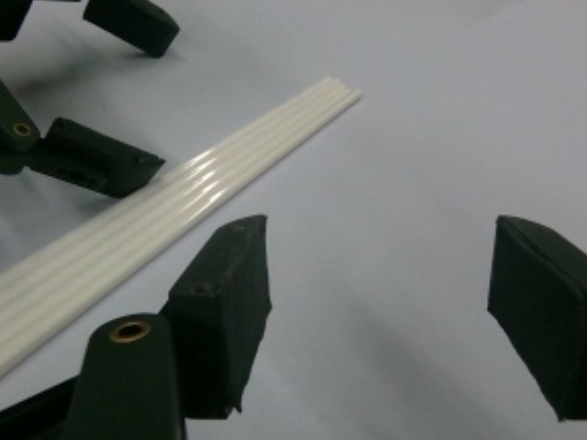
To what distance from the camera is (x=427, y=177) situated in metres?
0.180

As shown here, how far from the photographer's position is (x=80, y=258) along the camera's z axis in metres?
0.173

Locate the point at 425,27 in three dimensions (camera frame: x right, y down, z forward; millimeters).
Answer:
(74, -108, 240)

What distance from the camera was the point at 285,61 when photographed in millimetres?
233

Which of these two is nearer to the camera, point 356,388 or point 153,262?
point 356,388

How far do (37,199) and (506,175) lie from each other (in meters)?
0.196

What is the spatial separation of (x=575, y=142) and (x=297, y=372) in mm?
154

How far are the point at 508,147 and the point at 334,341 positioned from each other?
4.55 inches

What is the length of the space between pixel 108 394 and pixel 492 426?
11.3 centimetres

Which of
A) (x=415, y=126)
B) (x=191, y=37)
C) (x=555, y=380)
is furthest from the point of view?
(x=191, y=37)

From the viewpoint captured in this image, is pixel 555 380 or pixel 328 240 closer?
pixel 555 380

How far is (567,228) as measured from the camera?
0.522ft

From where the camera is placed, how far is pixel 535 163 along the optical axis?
0.178 m

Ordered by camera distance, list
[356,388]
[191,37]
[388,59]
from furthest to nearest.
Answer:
[191,37], [388,59], [356,388]

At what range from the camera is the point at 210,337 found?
0.070 meters

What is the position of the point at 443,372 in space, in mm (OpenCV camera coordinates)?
(48, 48, 136)

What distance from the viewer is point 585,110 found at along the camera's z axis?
0.631 ft

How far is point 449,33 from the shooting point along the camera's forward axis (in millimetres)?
234

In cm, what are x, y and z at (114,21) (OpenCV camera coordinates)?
(-8.8, -9.9, 22.9)

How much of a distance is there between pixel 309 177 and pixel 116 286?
0.277ft

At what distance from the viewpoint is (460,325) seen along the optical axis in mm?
143

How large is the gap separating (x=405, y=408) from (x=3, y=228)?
16.9 cm

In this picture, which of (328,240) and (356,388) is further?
(328,240)
